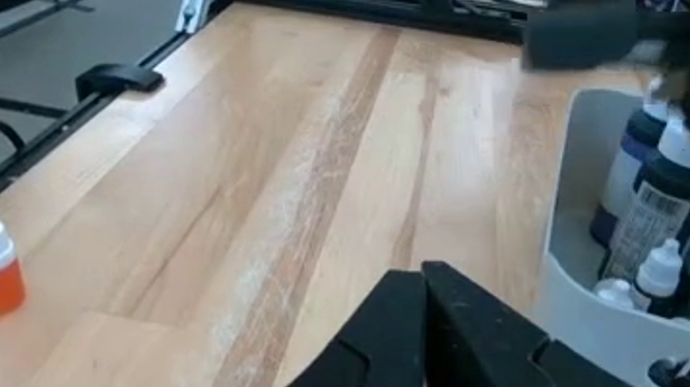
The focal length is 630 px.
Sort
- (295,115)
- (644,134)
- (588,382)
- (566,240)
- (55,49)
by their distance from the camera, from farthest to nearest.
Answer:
(55,49), (295,115), (566,240), (644,134), (588,382)

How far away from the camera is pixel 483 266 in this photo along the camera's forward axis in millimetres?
339

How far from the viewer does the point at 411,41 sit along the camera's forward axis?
62.1 centimetres

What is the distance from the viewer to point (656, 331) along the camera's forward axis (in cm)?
19.6

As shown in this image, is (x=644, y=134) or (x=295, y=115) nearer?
(x=644, y=134)

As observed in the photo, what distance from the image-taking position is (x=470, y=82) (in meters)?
0.550

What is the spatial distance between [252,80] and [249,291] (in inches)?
9.81

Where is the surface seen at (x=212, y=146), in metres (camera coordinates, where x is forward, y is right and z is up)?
(0.418, -0.087, 0.032)

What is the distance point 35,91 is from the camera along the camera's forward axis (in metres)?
2.166

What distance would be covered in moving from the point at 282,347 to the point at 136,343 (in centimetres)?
6.2

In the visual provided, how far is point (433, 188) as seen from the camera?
39.9cm

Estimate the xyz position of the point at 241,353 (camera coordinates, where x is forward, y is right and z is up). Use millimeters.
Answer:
(275, -44, -69)

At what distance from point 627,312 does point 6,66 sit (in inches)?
100.40

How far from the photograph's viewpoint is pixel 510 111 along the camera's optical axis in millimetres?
507

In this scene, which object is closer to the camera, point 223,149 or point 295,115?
point 223,149

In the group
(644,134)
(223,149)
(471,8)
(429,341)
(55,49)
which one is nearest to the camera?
(429,341)

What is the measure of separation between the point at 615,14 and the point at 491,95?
342 millimetres

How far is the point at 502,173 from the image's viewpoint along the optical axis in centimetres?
42.3

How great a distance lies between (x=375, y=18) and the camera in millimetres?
660

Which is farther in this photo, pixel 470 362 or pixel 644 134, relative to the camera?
pixel 644 134

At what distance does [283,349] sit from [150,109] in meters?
0.245

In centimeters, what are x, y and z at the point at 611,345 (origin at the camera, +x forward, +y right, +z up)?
(20.4, 8.7, -4.9)

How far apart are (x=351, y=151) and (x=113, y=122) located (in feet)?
0.539
